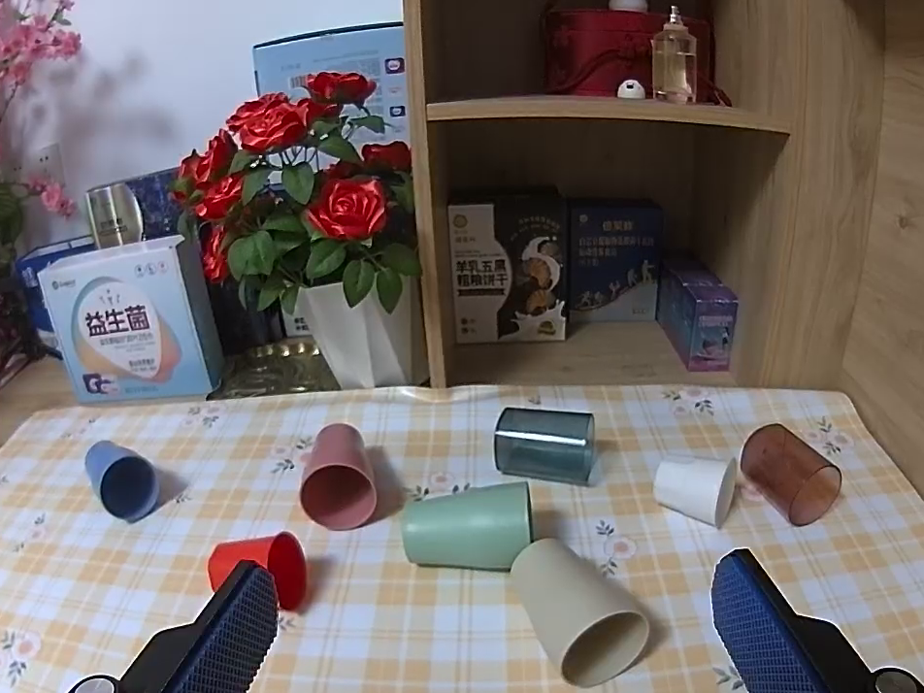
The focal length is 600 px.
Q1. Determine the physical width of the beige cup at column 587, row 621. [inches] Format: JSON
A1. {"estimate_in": 2.5}

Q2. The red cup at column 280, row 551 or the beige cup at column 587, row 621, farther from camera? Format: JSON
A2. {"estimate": "red cup"}

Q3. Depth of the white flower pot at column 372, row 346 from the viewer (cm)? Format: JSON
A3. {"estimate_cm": 70.3}

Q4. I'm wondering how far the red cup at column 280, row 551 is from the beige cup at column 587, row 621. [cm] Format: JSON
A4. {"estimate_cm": 24.5}

